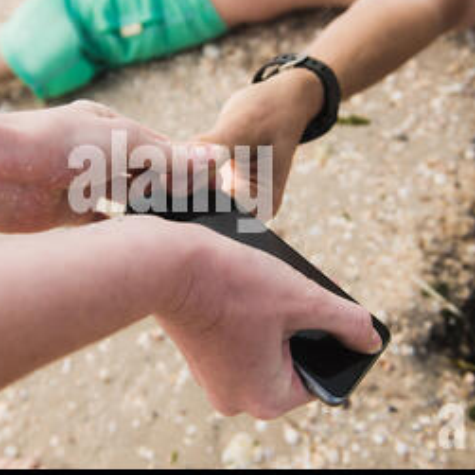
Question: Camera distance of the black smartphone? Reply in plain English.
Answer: The picture puts the black smartphone at a depth of 33.4 centimeters.

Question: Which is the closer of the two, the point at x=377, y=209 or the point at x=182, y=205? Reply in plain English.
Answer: Of the point at x=377, y=209 and the point at x=182, y=205, the one in front from the camera's view is the point at x=182, y=205.

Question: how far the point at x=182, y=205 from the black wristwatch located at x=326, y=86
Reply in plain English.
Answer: The point at x=182, y=205 and the black wristwatch located at x=326, y=86 are 13.3 centimeters apart.

